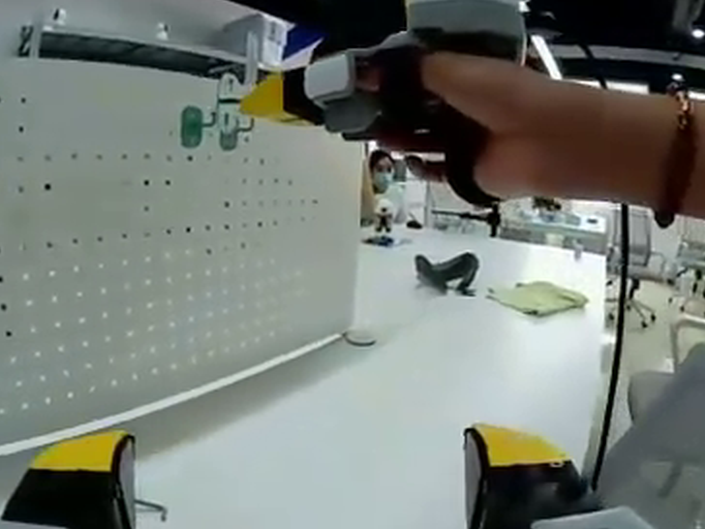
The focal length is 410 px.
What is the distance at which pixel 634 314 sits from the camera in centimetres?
317.7

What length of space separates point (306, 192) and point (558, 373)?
0.477 metres

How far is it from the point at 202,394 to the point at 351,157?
410 millimetres

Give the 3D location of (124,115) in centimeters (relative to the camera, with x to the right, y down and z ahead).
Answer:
(-21.1, -14.1, 32.4)

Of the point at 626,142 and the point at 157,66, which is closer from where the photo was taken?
the point at 626,142

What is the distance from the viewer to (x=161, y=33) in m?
1.986

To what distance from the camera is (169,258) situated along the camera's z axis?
399 millimetres

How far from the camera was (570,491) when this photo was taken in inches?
2.90

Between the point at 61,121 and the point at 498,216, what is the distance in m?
2.226

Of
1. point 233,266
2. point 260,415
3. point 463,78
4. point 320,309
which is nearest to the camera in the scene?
point 463,78

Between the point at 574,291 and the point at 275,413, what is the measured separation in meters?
0.862

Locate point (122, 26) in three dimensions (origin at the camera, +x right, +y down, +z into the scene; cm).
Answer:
(-158.4, -170.7, 221.8)

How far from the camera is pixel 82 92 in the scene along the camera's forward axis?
0.930 ft

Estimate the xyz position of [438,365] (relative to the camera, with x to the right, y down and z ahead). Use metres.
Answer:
(0.133, 0.153, 0.603)

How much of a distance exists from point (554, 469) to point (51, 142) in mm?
393

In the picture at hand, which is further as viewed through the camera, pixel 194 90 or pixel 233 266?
pixel 233 266

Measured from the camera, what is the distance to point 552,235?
10.817 ft

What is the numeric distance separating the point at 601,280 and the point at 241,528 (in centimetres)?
134.1

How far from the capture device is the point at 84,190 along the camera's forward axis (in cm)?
30.8

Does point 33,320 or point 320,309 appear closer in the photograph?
point 33,320

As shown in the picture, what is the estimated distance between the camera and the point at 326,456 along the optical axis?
0.380 meters

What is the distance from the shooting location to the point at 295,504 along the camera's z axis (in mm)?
307

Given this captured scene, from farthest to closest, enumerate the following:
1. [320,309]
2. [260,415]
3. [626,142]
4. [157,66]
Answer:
[157,66], [320,309], [260,415], [626,142]
